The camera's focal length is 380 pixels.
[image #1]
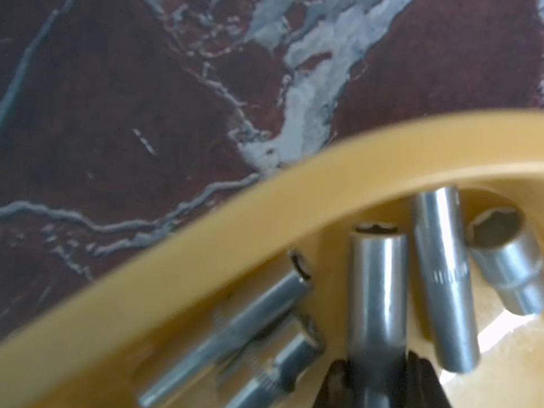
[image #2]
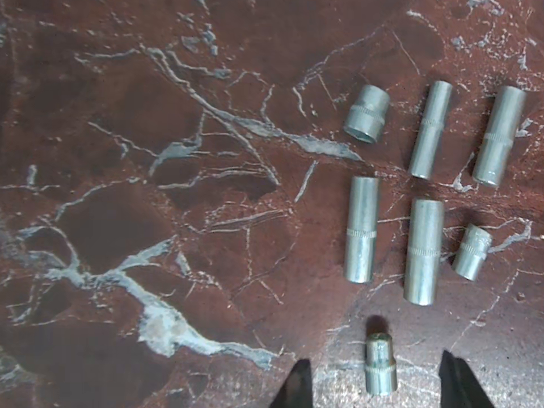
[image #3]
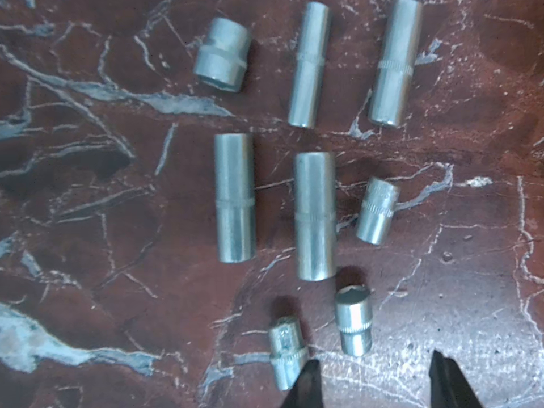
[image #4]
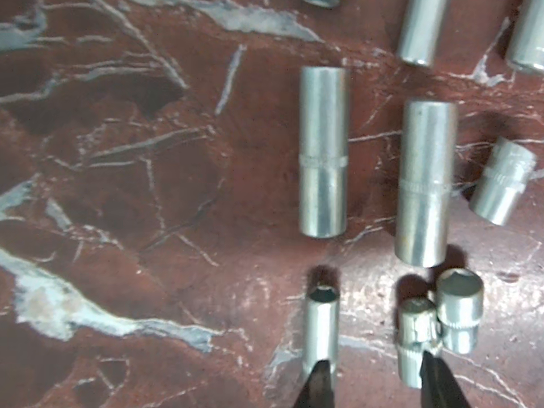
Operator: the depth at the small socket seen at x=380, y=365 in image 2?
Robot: 19.1 centimetres.
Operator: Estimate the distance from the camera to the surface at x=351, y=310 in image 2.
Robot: 19.9 centimetres.
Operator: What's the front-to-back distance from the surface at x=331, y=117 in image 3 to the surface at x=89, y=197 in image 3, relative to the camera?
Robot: 2.5 centimetres.
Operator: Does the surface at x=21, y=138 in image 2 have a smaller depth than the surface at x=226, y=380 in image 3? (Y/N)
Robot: N.
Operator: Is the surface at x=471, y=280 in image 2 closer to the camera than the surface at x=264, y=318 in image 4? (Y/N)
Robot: N.
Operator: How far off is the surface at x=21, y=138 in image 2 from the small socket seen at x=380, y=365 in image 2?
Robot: 20.0 centimetres.
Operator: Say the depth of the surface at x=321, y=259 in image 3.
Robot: 15.5 centimetres.
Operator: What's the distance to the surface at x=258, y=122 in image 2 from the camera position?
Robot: 19.9 centimetres.
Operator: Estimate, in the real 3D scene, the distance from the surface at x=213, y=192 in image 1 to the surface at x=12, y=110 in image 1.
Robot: 5.0 centimetres.
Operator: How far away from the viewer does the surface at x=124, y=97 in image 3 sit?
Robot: 17.8 centimetres.
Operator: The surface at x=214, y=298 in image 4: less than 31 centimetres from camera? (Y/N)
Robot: Y.
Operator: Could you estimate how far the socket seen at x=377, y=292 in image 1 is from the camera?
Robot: 8.4 centimetres.
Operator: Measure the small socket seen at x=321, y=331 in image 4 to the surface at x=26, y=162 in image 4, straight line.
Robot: 10.6 centimetres.
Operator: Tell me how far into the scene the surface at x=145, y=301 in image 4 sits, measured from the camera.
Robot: 15.2 centimetres.
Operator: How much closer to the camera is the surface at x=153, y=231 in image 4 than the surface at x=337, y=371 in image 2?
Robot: 5.9 centimetres.
